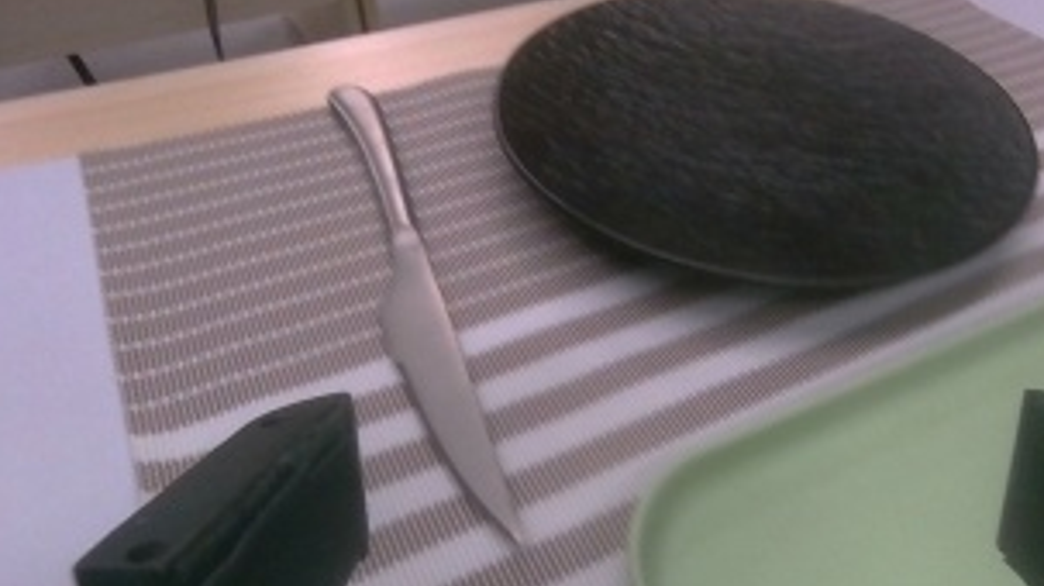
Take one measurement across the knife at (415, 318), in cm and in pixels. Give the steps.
True span ≈ 1.9 cm
Edges: (384, 329), (442, 309)
Span in the image = √((442 - 384)² + (329 - 309)²) = 61 px
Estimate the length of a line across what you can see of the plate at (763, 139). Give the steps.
True span ≈ 20.1 cm
Edges: (497, 95), (1035, 178)
Span in the image = √((1035 - 497)² + (178 - 95)²) = 544 px
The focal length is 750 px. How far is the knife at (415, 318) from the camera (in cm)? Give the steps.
Depth = focal length · true span / span in the image = 750 · 1.9 / 61 = 23.4 cm
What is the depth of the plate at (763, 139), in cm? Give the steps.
Depth = focal length · true span / span in the image = 750 · 20.1 / 544 = 27.7 cm
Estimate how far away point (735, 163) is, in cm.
28.6
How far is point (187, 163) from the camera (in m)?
0.287
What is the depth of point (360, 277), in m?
0.251
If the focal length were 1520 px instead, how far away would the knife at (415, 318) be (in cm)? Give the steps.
Depth = focal length · true span / span in the image = 1520 · 1.9 / 61 = 47.3 cm
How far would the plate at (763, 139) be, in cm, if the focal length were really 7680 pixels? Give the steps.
Depth = focal length · true span / span in the image = 7680 · 20.1 / 544 = 283.8 cm
